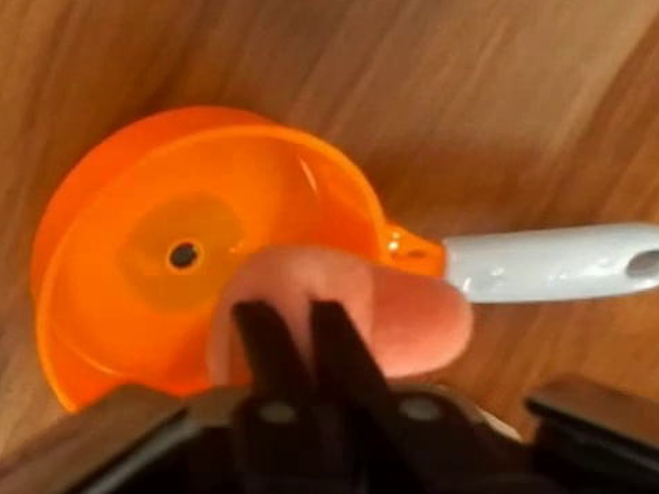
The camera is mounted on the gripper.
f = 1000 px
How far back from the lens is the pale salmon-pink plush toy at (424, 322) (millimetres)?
180 mm.
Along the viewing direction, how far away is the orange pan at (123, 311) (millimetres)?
253 mm.
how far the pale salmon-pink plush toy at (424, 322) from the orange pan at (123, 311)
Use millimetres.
100 mm.
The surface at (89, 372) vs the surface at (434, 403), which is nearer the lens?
The surface at (434, 403).
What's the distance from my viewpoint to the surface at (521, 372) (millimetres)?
317 mm.
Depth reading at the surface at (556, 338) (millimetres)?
315 mm.
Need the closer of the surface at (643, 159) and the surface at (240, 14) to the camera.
The surface at (240, 14).
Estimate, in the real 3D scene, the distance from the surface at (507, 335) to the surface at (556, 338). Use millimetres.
16 mm.
